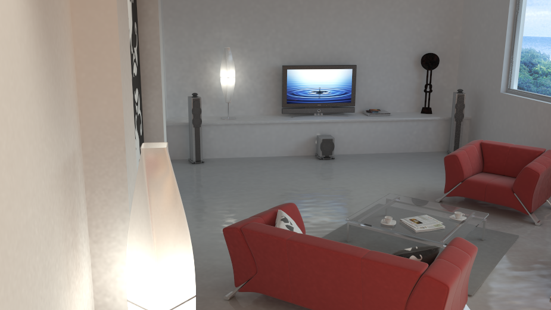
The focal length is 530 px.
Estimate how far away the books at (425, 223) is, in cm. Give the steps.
Endpoints: (400, 219), (444, 227)
Physical size: about 46.4 cm
Size in the image = sqrt((444 - 400)^2 + (227 - 219)^2) = 45 px
Depth = focal length * physical size / size in the image = 530 * 46.4 / 45 = 546.5 cm
